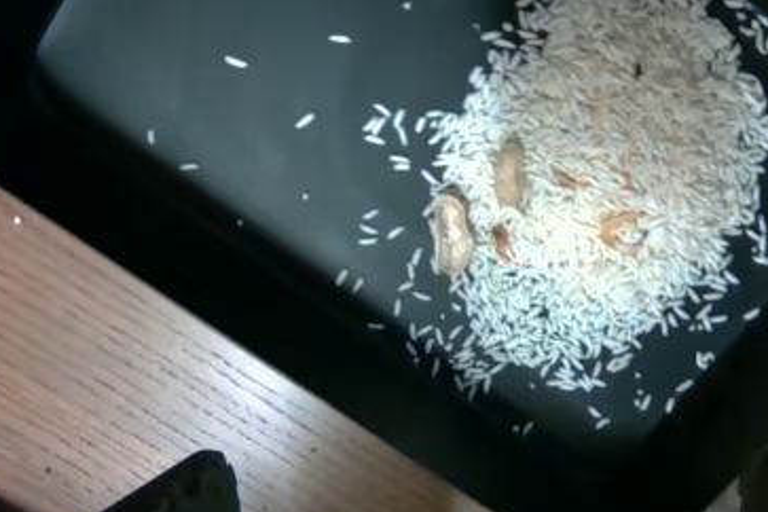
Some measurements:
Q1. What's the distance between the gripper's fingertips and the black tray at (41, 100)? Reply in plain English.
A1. The black tray at (41, 100) sits 20.7 cm from the gripper's fingertips.

